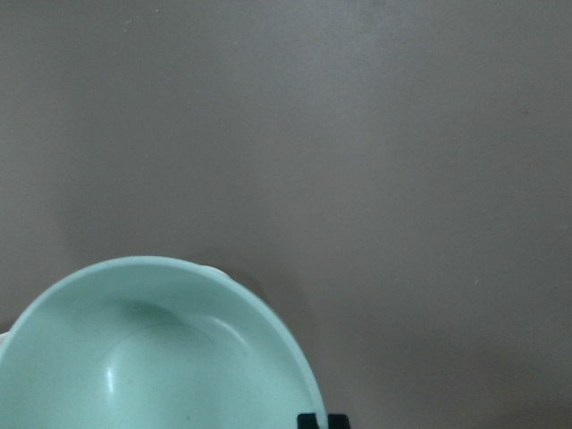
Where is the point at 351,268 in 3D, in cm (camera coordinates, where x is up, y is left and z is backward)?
(-4.5, -5.3, -33.9)

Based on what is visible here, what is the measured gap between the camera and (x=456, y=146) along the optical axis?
32.8cm

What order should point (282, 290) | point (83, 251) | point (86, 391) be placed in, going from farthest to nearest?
1. point (83, 251)
2. point (282, 290)
3. point (86, 391)

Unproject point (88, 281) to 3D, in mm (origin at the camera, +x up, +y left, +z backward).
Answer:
(-33, 96, -200)

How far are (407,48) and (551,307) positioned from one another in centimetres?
23.3

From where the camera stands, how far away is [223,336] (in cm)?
21.5

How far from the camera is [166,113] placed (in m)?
0.36

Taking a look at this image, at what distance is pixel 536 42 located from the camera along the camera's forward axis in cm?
32.1

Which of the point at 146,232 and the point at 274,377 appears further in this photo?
the point at 146,232

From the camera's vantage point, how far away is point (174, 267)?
20.6 centimetres

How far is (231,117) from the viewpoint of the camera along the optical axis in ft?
1.16

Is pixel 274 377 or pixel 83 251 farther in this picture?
pixel 83 251

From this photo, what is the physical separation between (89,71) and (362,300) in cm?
31.4

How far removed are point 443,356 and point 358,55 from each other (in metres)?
0.25

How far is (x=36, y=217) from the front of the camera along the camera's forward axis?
37.9 centimetres

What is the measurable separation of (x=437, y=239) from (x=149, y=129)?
26.1cm

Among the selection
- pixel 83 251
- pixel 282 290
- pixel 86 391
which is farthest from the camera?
pixel 83 251

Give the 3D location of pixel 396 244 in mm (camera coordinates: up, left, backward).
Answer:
(-25, -88, -334)

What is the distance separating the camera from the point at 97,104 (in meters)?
0.37

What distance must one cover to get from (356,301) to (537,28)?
0.847 ft

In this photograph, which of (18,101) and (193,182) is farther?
(18,101)

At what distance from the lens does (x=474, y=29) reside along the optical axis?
32.7cm

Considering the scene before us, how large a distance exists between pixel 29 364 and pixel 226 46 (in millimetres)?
276
